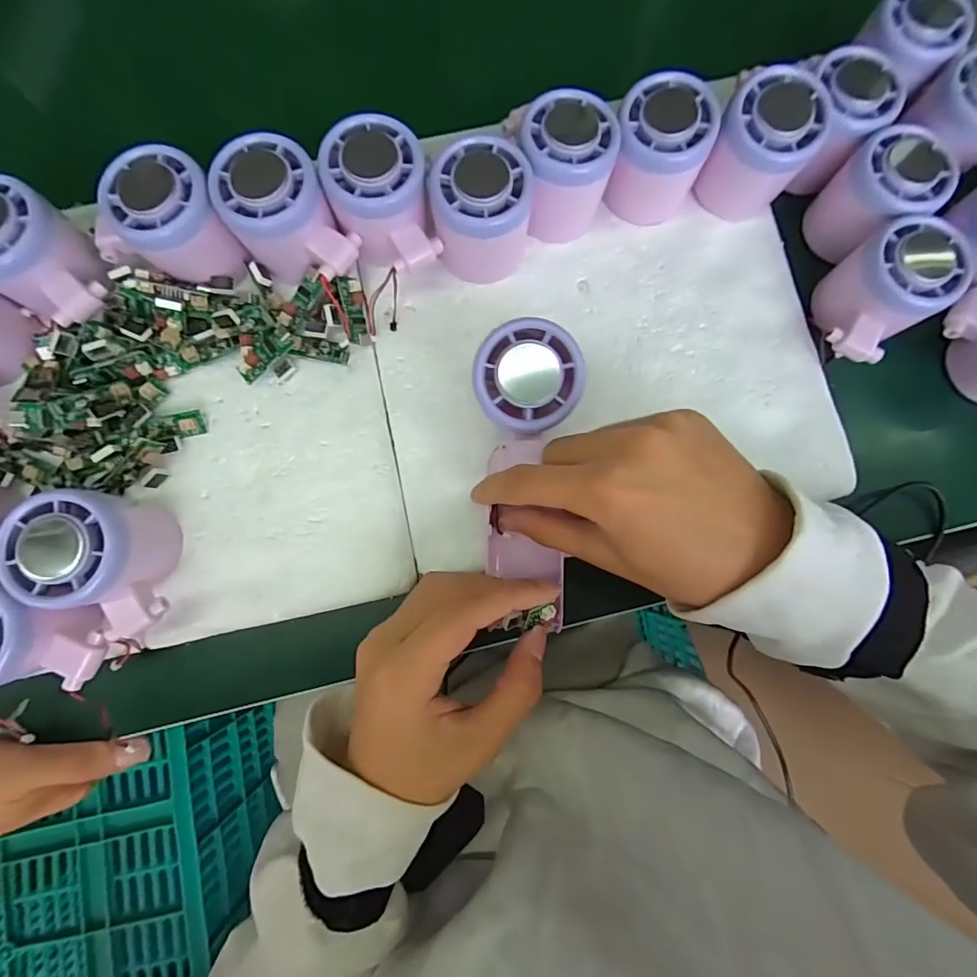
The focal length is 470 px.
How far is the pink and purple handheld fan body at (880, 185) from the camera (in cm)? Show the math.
Edge pixels: (811, 250), (939, 142)
Physical size ≈ 10.3 cm
Size in the image = sqrt((939 - 811)^2 + (250 - 142)^2) = 167 px
Distance from the camera = focal length * physical size / size in the image = 470 * 10.3 / 167 = 29.0 cm
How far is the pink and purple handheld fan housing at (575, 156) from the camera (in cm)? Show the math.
Edge pixels: (560, 88), (576, 239)
Physical size ≈ 9.0 cm
Size in the image = sqrt((576 - 560)^2 + (239 - 88)^2) = 152 px
Distance from the camera = focal length * physical size / size in the image = 470 * 9.0 / 152 = 27.8 cm
